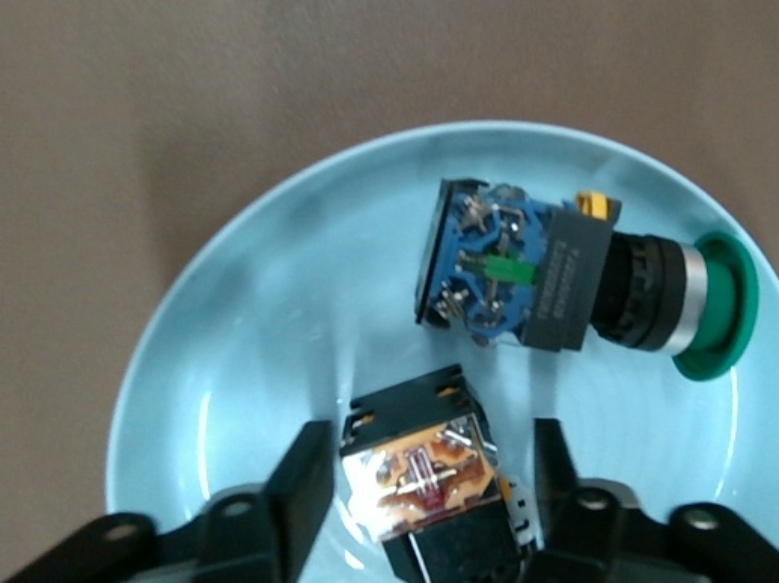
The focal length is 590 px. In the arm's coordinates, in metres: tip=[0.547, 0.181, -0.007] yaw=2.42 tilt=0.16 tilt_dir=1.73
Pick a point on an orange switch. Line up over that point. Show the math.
Orange switch: pixel (433, 481)
Going straight down, the gripper lands at: (433, 448)
Gap right in the image ≈ -0.001 m
Gap up in the image ≈ 0.010 m, after correcting for the viewing angle (in raw pixels, the point is below the landing spot)
Image right, in the arm's axes = (cos(yaw), sin(yaw)) = (cos(2.42), sin(2.42)) = (-0.751, 0.661)
Image up, in the arm's axes = (-sin(yaw), cos(yaw)) = (-0.661, -0.751)
Move = gap right * image right + gap up * image up = -0.001 * (-0.751, 0.661) + 0.010 * (-0.661, -0.751) = (-0.006, -0.008) m
Goal = tip + move = (0.547, 0.181) + (-0.006, -0.008) = (0.541, 0.173) m
Length of the move = sqrt((-0.006)^2 + (-0.008)^2) = 0.010 m
Lined up already (within 0.02 m)? 0.010 < 0.02, so yes
